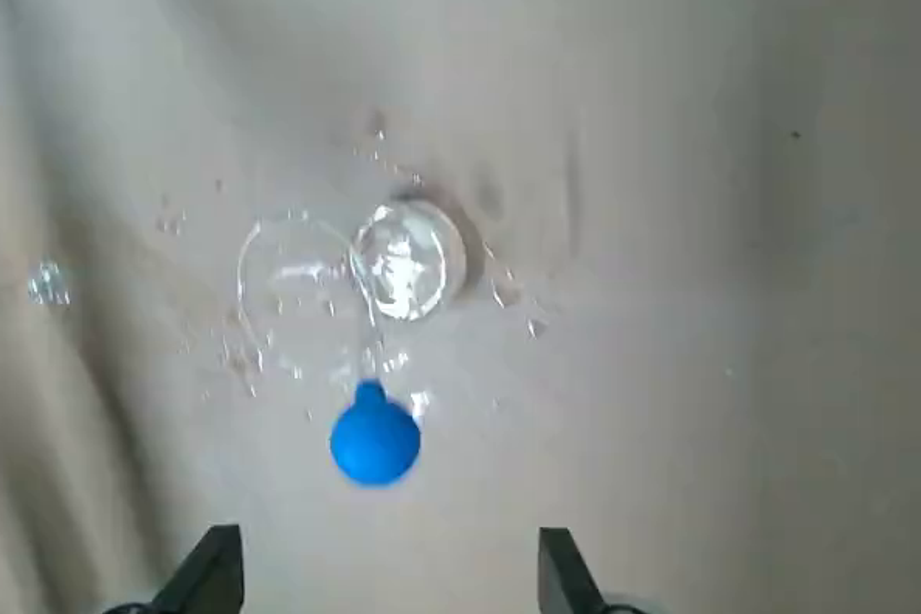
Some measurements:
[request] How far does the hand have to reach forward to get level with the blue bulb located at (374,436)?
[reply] Approximately 0.085 meters.
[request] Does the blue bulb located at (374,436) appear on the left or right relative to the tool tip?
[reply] The answer is left.
